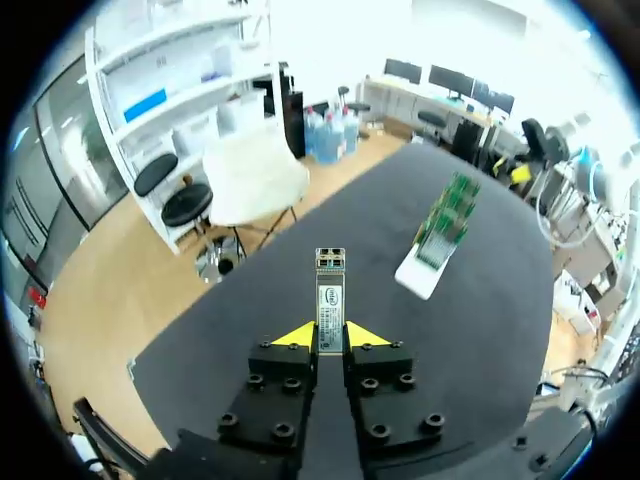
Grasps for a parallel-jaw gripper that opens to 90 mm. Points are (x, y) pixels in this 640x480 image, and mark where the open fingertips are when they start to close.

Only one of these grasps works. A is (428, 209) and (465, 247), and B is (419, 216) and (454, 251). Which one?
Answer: A

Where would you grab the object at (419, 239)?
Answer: [[426, 213], [460, 246]]

